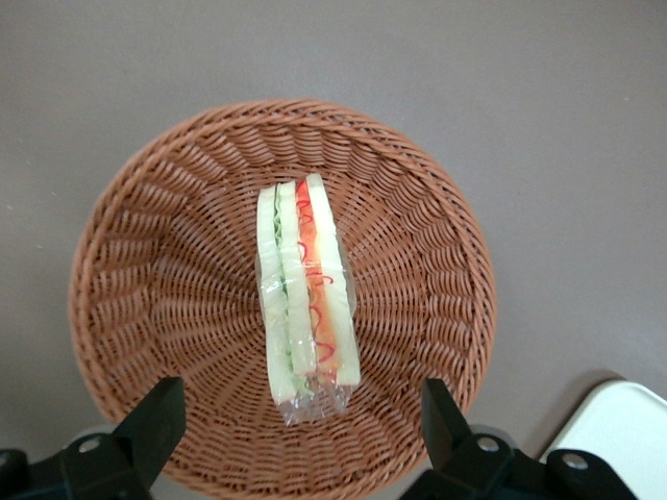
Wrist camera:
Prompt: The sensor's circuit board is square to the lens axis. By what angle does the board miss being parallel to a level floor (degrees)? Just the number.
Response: 7

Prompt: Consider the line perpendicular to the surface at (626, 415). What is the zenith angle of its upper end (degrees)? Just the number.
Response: 2

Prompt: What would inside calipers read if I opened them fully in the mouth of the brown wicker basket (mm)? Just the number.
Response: 268

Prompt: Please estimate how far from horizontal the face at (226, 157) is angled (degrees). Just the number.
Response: 63

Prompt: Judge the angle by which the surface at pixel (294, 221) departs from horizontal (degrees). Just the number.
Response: 48

